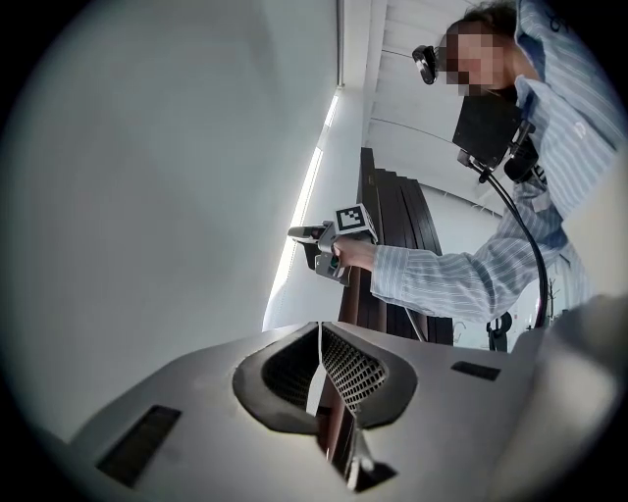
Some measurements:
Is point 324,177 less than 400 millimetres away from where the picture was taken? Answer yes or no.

No.

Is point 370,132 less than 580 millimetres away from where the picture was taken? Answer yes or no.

No.

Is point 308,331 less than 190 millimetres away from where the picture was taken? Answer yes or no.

Yes.

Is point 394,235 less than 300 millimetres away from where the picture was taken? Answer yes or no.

No.

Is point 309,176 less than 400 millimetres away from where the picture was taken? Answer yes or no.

No.

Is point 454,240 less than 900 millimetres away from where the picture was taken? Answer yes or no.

No.

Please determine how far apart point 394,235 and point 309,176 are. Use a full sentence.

The distance of point 394,235 from point 309,176 is about 429 millimetres.

